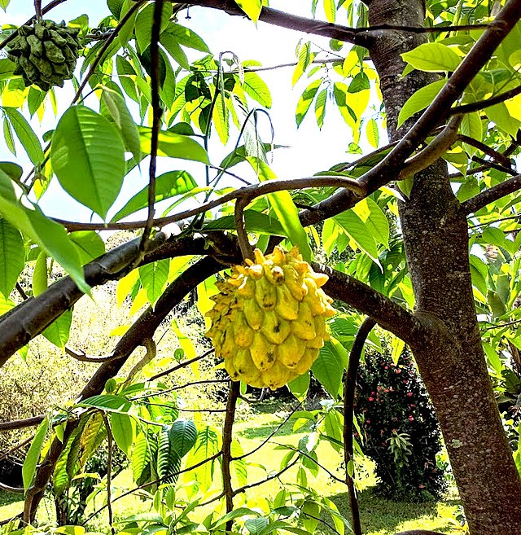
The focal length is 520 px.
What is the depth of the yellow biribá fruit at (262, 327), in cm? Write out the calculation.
Edges: (275, 248), (275, 389)
Physical size: about 15.3 cm
Apparent size = 389 - 248 = 141 px
Distance = focal length * physical size / apparent size = 520 * 15.3 / 141 = 56.4 cm
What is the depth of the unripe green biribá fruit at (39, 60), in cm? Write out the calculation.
Edges: (6, 47), (81, 47)
Physical size: about 13.7 cm
Apparent size = 81 - 6 = 75 px
Distance = focal length * physical size / apparent size = 520 * 13.7 / 75 = 95.0 cm
